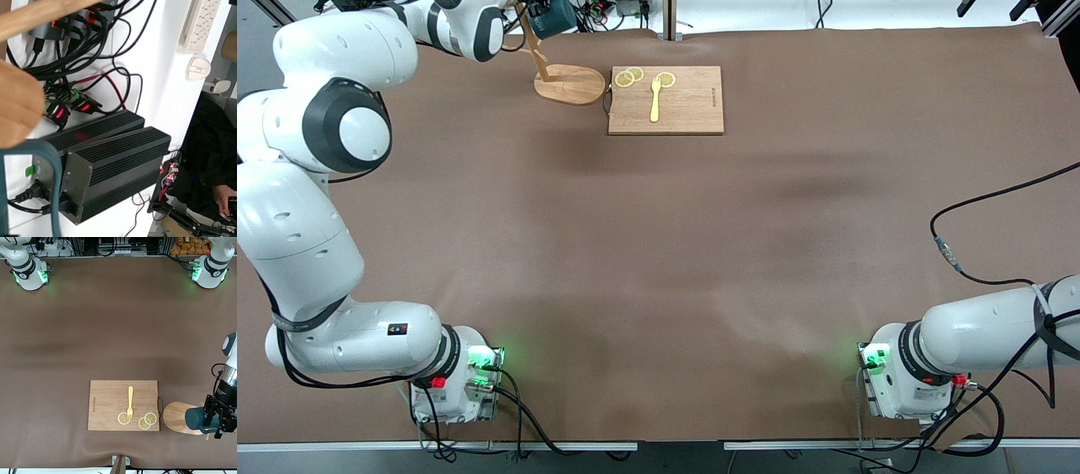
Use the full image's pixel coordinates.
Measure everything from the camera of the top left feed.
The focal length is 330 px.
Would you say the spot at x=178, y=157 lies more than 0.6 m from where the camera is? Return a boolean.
True

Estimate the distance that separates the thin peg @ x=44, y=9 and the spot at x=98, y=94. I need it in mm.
About 489 mm.

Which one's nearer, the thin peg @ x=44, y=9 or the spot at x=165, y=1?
The thin peg @ x=44, y=9.

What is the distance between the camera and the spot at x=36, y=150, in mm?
About 142 mm.

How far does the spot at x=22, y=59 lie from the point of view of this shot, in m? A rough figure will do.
About 0.46 m.

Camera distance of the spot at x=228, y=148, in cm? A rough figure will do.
About 152 cm.

